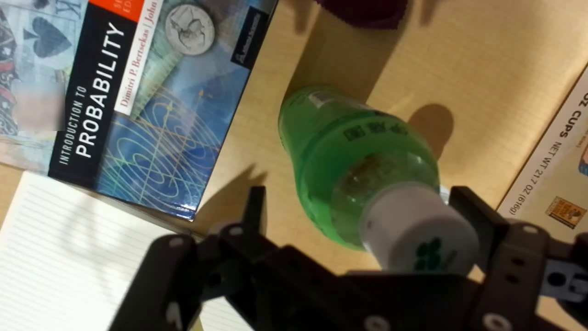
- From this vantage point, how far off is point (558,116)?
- 0.319 m
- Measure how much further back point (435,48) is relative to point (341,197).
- 0.157 m
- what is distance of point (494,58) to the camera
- 0.298 m
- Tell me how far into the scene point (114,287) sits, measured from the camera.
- 0.310 m
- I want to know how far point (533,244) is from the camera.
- 0.108 m
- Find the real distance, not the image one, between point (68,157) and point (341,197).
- 0.221 m
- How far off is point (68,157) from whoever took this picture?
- 0.249 m
